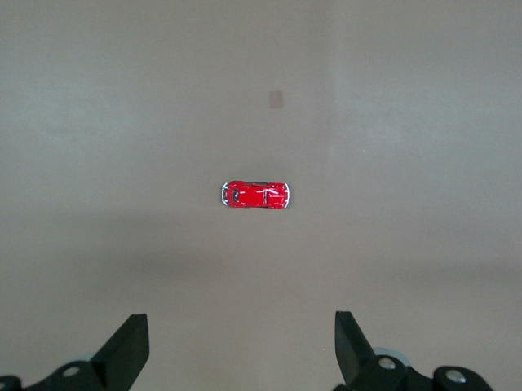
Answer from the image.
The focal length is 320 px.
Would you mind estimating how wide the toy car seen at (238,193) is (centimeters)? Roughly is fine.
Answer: 4 cm.
